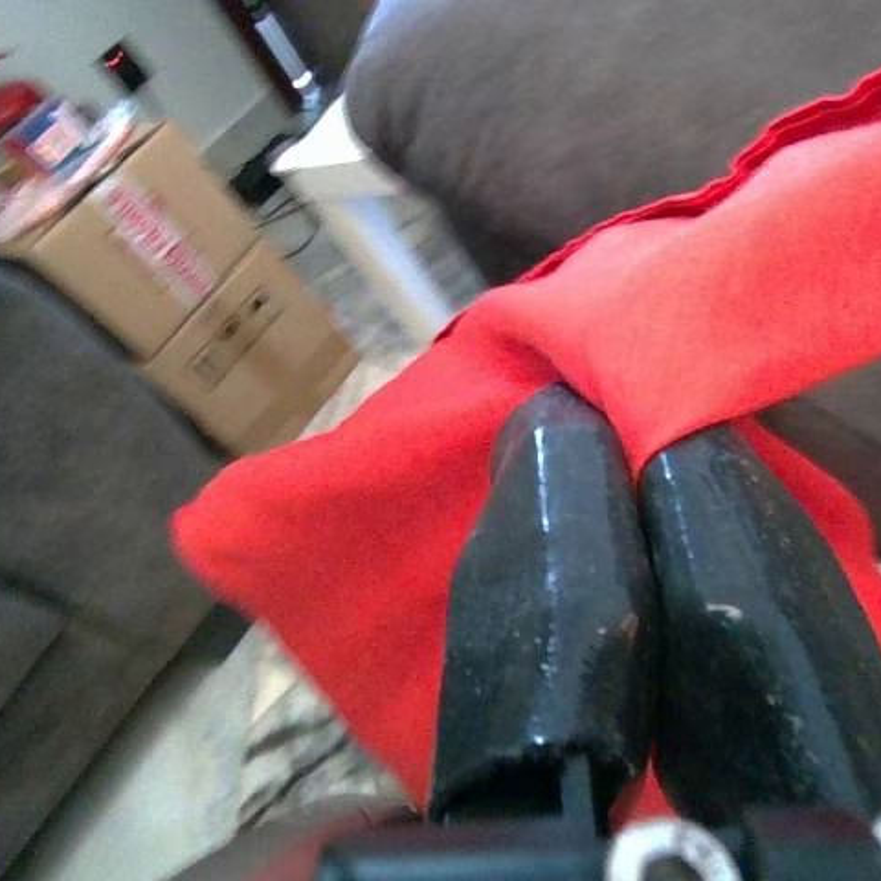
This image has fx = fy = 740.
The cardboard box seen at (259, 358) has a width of 23.5 cm.
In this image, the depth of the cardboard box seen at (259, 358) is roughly 101.8 cm.
